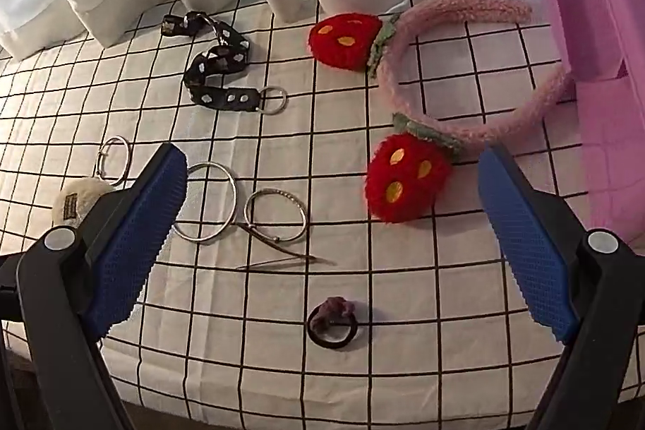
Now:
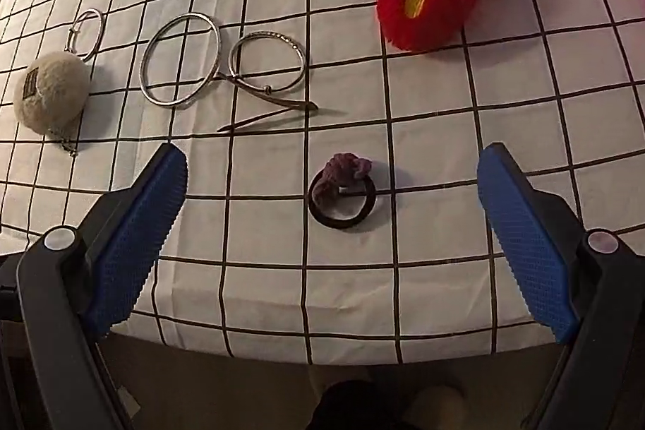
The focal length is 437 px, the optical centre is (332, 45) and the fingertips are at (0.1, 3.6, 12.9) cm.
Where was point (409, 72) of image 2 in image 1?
[387, 235]
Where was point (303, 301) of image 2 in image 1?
[301, 396]
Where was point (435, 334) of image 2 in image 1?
[396, 422]
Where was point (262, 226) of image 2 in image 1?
[271, 341]
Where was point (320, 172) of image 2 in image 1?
[317, 307]
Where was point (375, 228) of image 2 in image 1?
[356, 349]
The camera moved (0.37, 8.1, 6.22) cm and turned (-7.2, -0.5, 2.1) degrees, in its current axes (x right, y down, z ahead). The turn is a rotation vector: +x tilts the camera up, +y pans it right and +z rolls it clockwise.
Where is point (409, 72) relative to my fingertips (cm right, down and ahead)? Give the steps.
Match in image 1: (387, 235)
Lens distortion: too large to triangulate
Depth by eye ≈ 23.8 cm
Right of the camera = (x - centre x) * depth / focal length = (409 - 332) * 23.8 / 437 = 4.2 cm
Down from the camera = (y - centre y) * depth / focal length = (72 - 45) * 23.8 / 437 = 1.5 cm
From the fingertips = (right, down, depth) - fingertips = (4.2, 1.5, 23.8) - (0.1, 3.6, 12.9) = (4.1, -2.1, 10.9) cm
Is that point where the fingertips would close? no
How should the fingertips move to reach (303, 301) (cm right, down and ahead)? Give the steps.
Match in image 1: (301, 396)
Lens distortion: too large to triangulate
Depth by eye ≈ 19.1 cm
Right of the camera ≈ -1.5 cm
Down from the camera ≈ 12.8 cm
From the fingertips = (right, down, depth) - fingertips = (-1.5, 12.8, 19.1) - (0.1, 3.6, 12.9) = (-1.6, 9.2, 6.2) cm
Is that point where the fingertips would close? no
